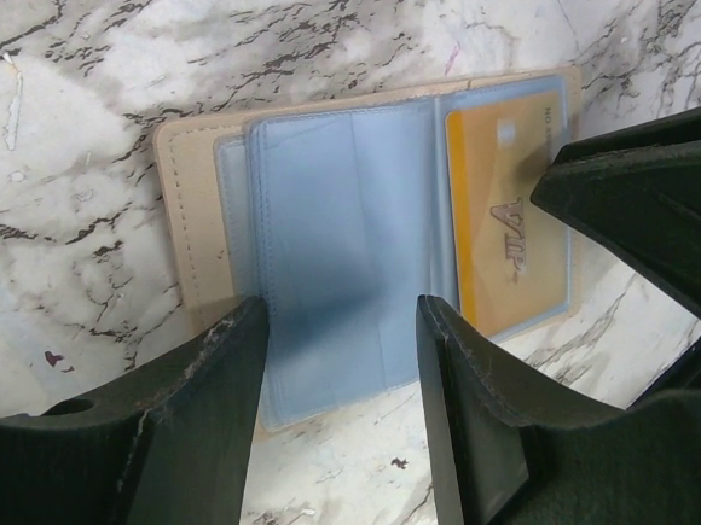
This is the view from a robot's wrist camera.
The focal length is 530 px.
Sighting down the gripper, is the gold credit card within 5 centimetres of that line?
No
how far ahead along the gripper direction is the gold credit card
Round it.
4 centimetres
